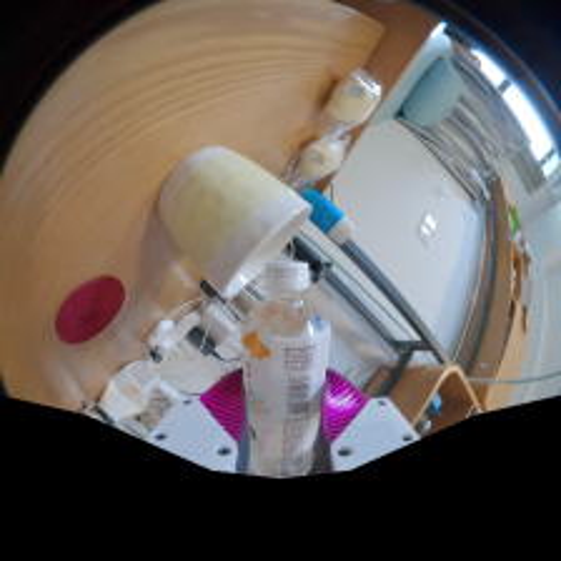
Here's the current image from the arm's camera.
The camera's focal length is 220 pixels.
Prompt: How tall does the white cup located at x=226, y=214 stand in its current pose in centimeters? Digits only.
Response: 8

